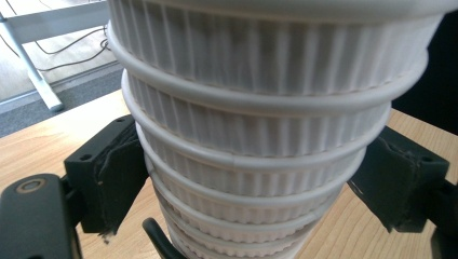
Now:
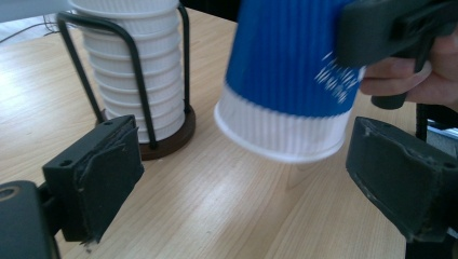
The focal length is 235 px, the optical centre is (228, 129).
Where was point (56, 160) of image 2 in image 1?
on the gripper
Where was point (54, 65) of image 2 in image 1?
hidden
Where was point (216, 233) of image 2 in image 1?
out of view
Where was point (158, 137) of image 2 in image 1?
out of view
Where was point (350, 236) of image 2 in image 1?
out of view
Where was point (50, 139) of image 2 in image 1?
out of view
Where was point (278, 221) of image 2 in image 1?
out of view
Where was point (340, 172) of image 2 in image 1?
out of view
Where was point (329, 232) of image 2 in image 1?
out of view
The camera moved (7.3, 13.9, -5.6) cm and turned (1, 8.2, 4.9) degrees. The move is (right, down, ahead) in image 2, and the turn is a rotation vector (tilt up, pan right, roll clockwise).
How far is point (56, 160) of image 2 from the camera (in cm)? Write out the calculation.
In image 1: it moves with the camera, so can't triangulate
Depth by eye ≈ 6.5 cm
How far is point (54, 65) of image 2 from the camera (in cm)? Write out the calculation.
In image 1: hidden, so can't triangulate
Depth by eye ≈ 35.3 cm
